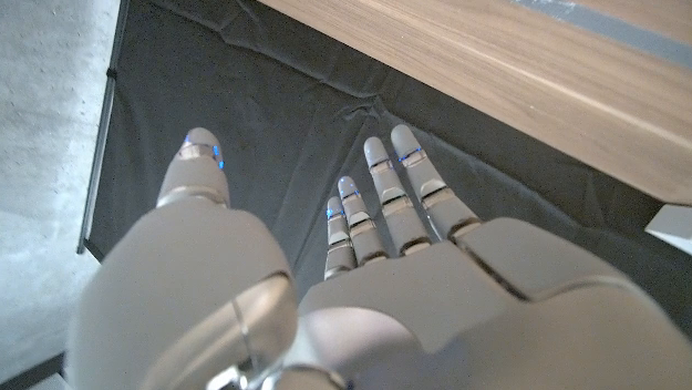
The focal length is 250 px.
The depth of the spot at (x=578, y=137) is 34 cm.
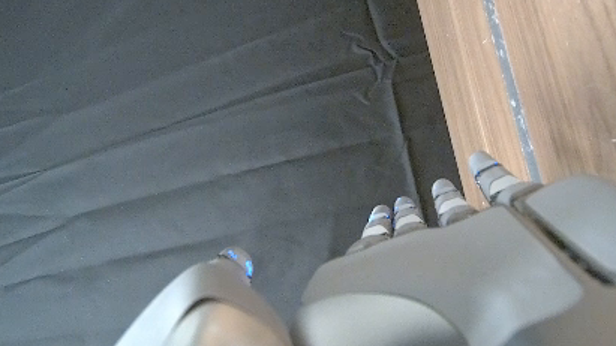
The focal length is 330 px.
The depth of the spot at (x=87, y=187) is 61 cm.
